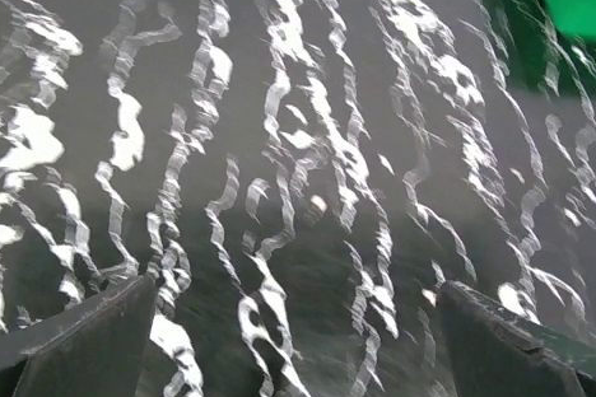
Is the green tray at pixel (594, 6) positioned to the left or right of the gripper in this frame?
right
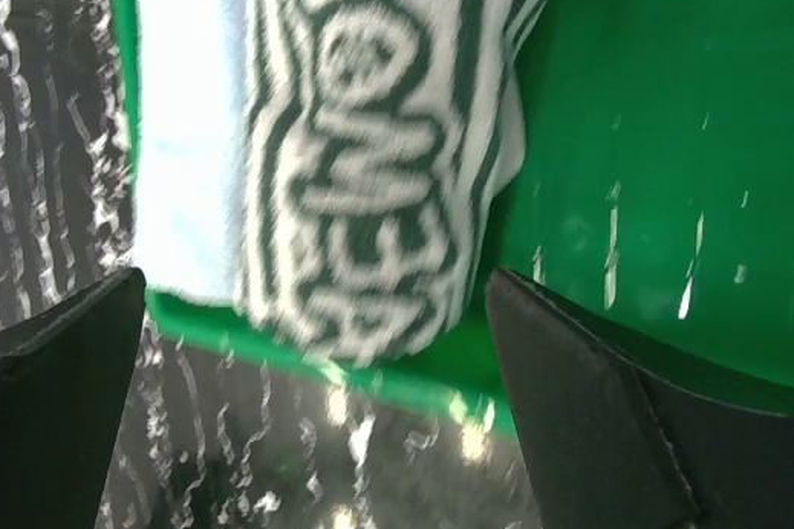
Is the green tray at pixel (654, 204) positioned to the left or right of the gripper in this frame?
right
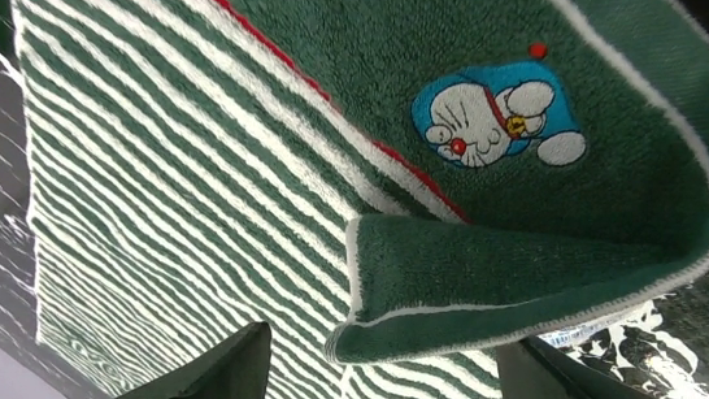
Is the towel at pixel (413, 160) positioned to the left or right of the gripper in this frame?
right
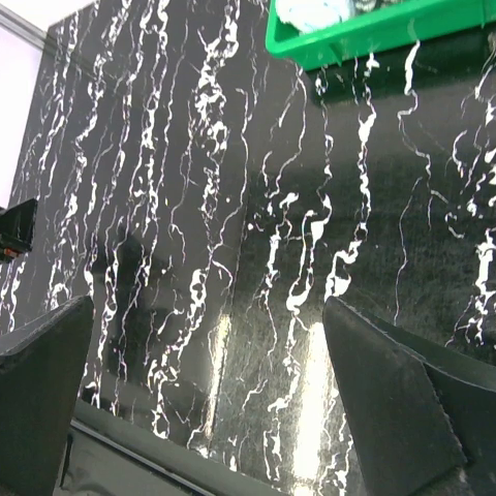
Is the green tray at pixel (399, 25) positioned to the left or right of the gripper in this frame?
right
